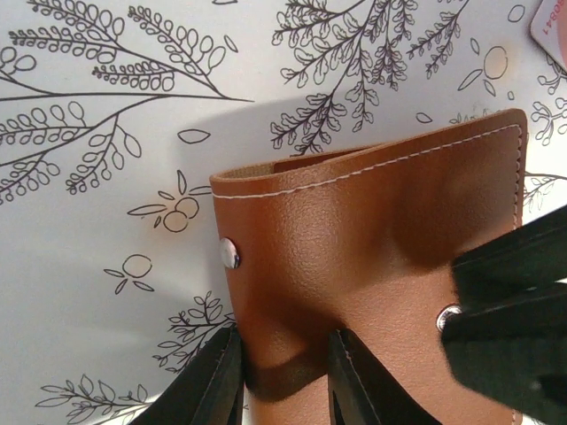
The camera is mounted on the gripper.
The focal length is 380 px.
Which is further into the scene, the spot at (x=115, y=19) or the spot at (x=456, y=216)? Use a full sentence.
Between the spot at (x=115, y=19) and the spot at (x=456, y=216), the more distant from the lens is the spot at (x=456, y=216).
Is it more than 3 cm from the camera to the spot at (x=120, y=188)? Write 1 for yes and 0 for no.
1
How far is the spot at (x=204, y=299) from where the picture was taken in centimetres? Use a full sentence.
The spot at (x=204, y=299) lies at roughly 9.1 cm from the camera.
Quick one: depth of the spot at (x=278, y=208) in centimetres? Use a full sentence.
The camera is separated from the spot at (x=278, y=208) by 7.4 cm.
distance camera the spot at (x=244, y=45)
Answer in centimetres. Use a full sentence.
Seen from the camera, the spot at (x=244, y=45) lies at a depth of 7.9 cm.
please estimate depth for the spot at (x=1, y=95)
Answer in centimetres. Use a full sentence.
The spot at (x=1, y=95) has a depth from the camera of 6.6 cm.
